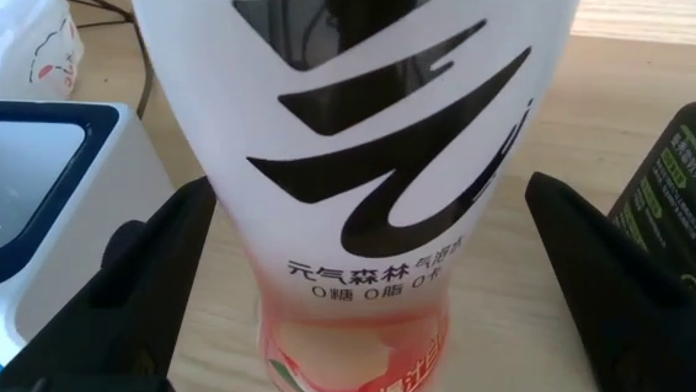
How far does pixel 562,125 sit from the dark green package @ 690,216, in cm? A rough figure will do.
14
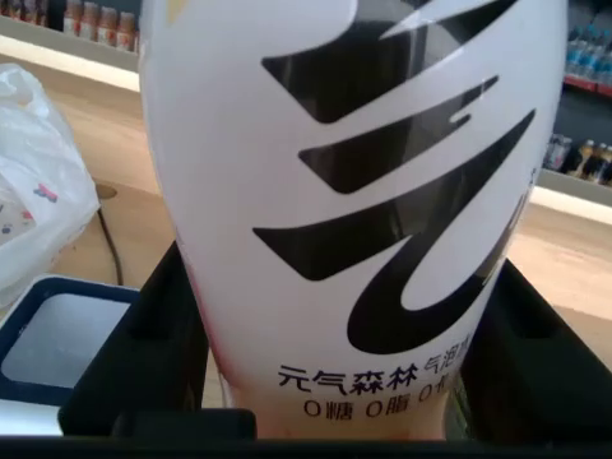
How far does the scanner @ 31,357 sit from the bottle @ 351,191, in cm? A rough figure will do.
22
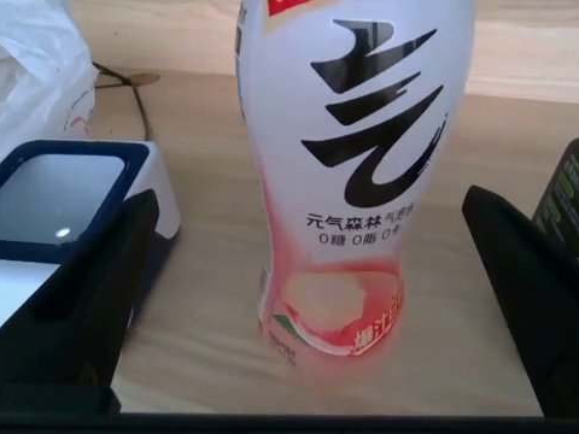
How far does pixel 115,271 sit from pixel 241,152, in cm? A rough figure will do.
24
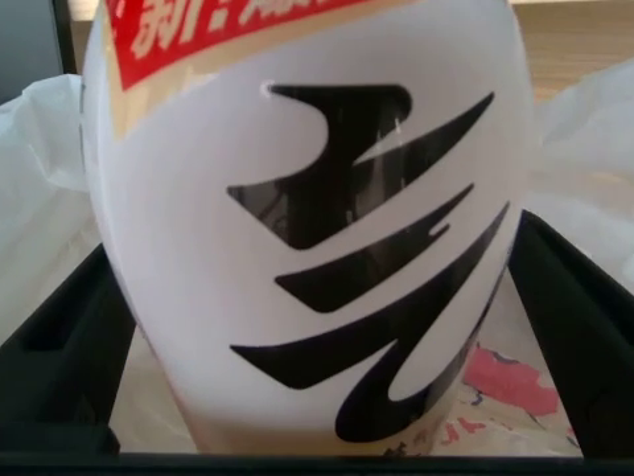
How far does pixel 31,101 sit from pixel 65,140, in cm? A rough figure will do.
1
